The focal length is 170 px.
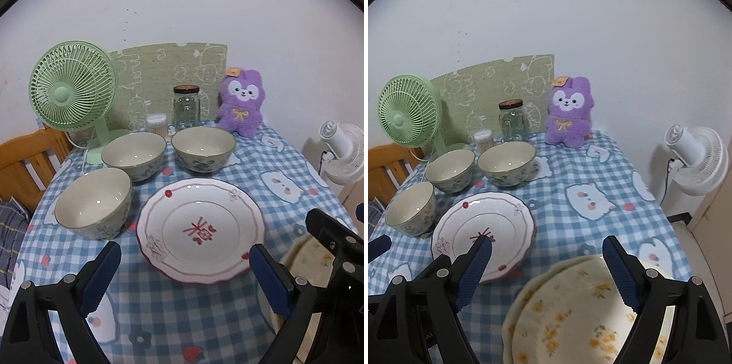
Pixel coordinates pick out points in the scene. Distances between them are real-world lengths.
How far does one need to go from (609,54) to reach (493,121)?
460 millimetres

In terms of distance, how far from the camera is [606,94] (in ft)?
1.70

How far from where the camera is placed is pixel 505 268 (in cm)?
19.4

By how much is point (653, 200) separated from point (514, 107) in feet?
1.37

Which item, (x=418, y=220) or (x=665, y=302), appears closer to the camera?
(x=665, y=302)

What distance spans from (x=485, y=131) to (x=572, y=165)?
0.888 feet

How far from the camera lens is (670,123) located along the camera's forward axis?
580 millimetres

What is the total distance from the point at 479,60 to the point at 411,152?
1.431 feet

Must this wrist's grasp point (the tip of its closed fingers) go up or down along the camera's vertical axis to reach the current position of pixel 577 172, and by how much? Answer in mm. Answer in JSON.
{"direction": "up", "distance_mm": 65}

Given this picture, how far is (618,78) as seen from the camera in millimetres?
479

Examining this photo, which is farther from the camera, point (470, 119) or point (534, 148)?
point (470, 119)

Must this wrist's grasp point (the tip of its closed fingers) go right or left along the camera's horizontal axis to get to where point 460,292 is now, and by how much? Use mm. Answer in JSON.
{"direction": "left", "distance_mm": 40}

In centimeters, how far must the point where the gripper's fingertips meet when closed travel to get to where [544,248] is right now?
13.6

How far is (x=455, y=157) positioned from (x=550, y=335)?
0.41m

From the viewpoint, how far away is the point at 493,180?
322mm

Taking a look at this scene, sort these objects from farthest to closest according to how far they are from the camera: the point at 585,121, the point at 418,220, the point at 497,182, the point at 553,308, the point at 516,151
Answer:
1. the point at 585,121
2. the point at 516,151
3. the point at 497,182
4. the point at 418,220
5. the point at 553,308

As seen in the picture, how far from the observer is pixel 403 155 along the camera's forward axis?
0.53m

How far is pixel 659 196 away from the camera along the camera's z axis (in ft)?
2.03

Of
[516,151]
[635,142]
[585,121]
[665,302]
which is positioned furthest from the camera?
[635,142]

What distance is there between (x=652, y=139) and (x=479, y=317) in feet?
2.62

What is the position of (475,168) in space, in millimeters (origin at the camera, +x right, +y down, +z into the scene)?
(-204, -39, 445)

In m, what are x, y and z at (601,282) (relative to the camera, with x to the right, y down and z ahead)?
(0.062, 0.117, 0.171)

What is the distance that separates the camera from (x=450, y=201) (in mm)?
344

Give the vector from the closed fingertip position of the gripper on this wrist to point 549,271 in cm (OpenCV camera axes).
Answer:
(0.1, 6.2, 6.1)

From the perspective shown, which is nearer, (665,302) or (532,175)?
(665,302)

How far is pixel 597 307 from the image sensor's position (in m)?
0.16

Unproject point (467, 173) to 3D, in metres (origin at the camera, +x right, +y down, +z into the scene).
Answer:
(-0.171, -0.019, 0.328)
